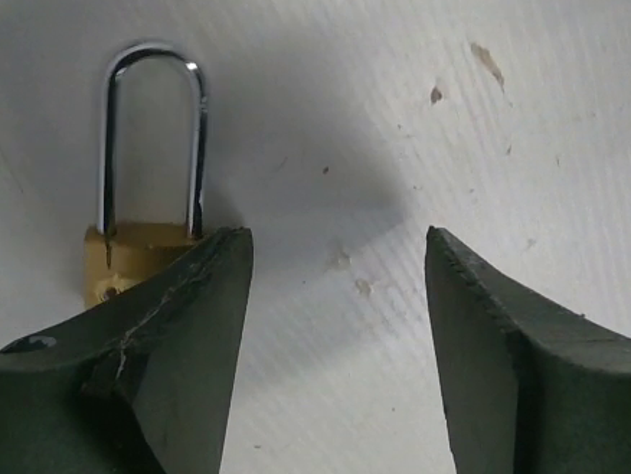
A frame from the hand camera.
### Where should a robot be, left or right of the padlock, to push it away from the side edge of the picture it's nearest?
Left.

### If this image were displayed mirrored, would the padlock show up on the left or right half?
Right.

